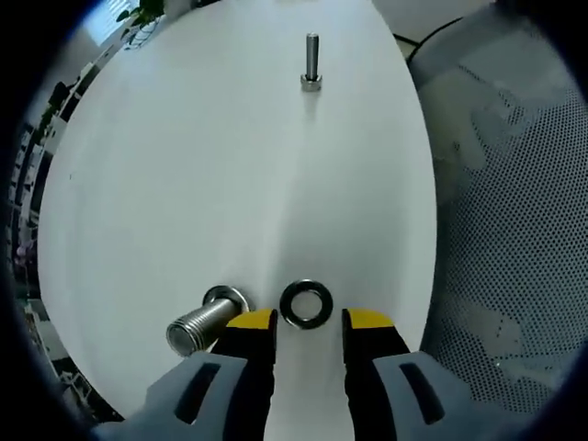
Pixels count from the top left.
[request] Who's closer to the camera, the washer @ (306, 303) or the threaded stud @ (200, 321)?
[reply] threaded stud
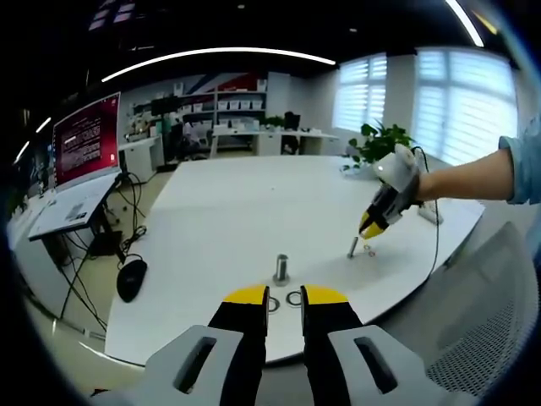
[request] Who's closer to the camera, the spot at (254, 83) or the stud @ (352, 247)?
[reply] stud @ (352, 247)
